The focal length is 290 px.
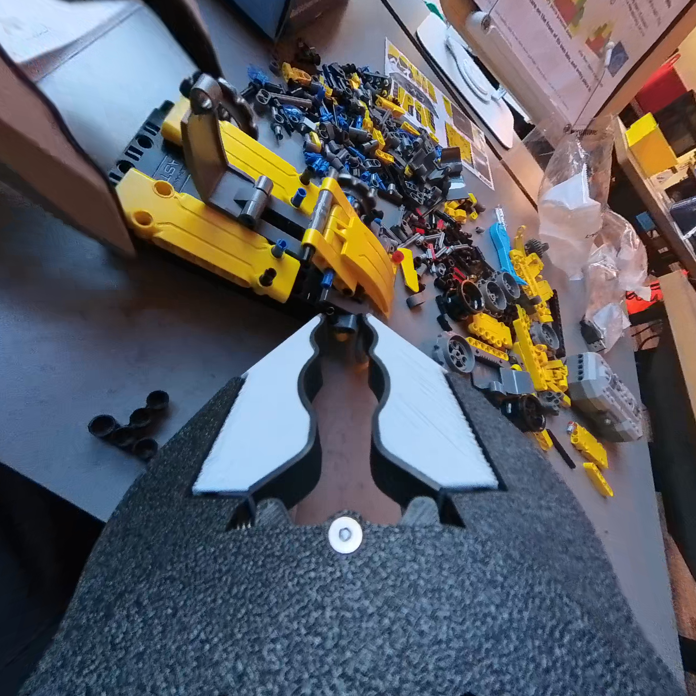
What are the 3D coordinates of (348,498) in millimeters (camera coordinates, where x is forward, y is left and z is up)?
(151, 0, -78)

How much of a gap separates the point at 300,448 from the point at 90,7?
0.845ft

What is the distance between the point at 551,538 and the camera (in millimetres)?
55

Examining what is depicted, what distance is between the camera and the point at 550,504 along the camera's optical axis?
0.198 feet

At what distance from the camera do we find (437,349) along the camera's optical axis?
214 millimetres

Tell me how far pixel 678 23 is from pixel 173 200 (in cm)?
67.1

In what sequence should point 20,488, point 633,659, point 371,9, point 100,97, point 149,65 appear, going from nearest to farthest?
point 633,659, point 20,488, point 100,97, point 149,65, point 371,9

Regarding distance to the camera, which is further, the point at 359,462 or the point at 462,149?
the point at 462,149

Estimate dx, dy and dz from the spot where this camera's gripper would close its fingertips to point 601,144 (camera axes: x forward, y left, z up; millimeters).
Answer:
(199, -306, 231)

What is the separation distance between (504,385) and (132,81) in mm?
319

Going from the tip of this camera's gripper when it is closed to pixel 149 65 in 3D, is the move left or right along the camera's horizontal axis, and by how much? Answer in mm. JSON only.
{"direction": "left", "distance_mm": 113}

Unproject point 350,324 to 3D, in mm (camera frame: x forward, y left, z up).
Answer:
(146, -1, 12)

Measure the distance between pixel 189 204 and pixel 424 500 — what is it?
5.26 inches

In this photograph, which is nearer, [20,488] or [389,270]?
[20,488]

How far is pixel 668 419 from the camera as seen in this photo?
44.1 cm

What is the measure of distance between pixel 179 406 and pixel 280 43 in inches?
11.72

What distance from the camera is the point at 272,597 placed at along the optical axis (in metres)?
0.044

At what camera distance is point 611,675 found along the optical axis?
38mm

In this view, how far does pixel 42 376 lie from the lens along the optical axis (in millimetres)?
104

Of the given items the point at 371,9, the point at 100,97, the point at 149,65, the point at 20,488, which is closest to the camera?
the point at 20,488

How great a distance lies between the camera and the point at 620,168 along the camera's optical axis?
1.344 metres

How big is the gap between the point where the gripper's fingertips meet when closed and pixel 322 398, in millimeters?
45

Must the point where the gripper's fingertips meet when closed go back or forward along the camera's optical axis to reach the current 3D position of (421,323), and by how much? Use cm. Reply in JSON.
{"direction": "forward", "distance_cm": 7.4}

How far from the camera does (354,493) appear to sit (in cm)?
15.4

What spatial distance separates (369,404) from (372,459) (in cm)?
9.4

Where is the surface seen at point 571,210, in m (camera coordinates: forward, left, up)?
(0.333, -0.255, 0.157)

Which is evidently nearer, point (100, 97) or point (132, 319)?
point (132, 319)
